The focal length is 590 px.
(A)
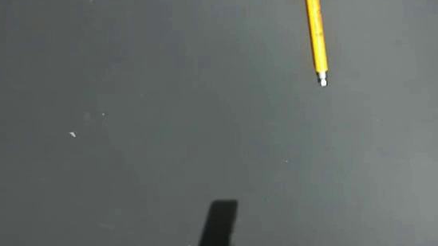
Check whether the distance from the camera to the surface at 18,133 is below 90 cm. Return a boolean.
True
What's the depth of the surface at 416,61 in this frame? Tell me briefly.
40.5 cm from the camera.
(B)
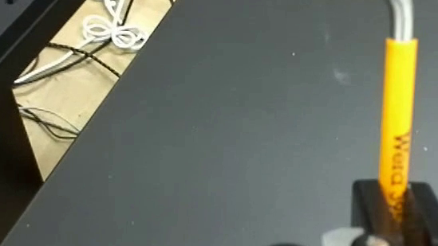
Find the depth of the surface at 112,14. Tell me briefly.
Its depth is about 147.7 cm.
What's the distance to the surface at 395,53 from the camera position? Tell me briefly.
Roughly 15.2 cm.
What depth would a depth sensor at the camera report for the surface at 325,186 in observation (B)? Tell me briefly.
It's about 33.7 cm away.
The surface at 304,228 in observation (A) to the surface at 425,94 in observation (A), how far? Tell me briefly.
Approximately 13.9 cm.
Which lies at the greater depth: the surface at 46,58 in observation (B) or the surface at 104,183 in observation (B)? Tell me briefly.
the surface at 46,58 in observation (B)
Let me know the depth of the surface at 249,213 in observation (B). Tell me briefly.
32.3 cm, roughly.
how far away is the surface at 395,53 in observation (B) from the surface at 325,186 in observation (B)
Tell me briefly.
Approximately 19.4 cm.
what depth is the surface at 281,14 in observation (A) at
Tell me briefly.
Its depth is about 39.5 cm.
